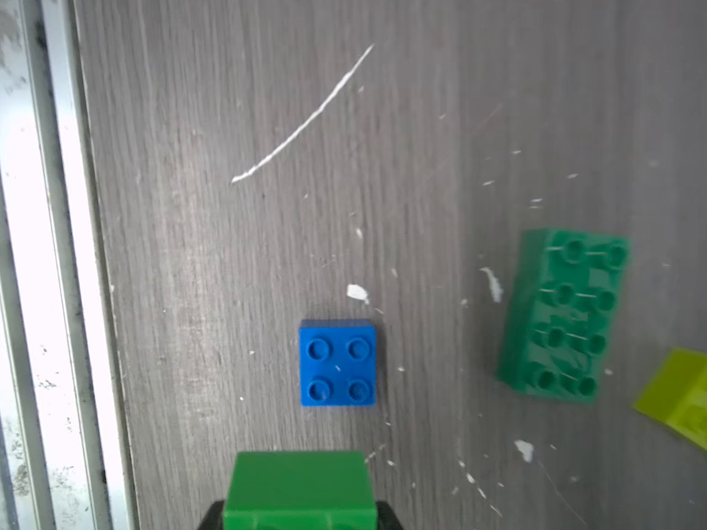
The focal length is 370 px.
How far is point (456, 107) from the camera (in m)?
0.16
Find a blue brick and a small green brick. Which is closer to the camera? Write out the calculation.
Blue brick: pixel (338, 362), depth: about 15.3 cm
Small green brick: pixel (301, 485), depth: about 7.7 cm
Depths: 7.7 < 15.3
Answer: small green brick
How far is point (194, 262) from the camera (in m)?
0.17
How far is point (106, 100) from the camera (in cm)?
16.6
